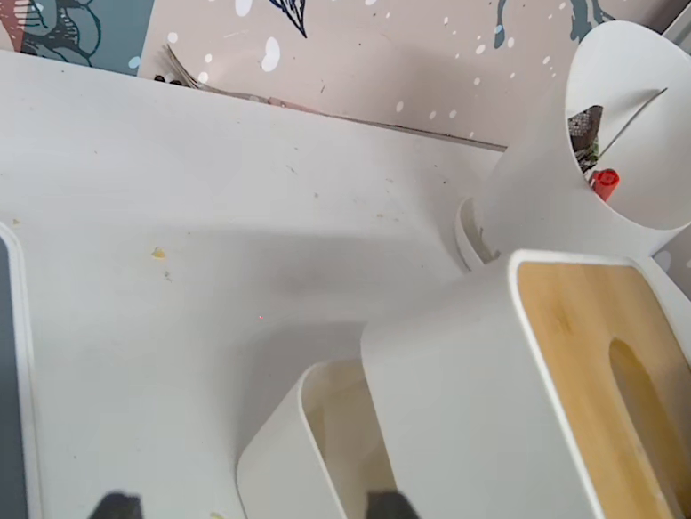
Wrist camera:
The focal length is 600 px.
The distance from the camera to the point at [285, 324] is 13 in.
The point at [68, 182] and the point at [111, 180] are 1 in apart.
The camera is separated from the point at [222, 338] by 12 in.
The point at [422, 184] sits 21 in from the camera.
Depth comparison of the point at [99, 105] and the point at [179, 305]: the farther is the point at [99, 105].
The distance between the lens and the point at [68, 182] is 12 in.
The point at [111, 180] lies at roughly 13 in from the camera.
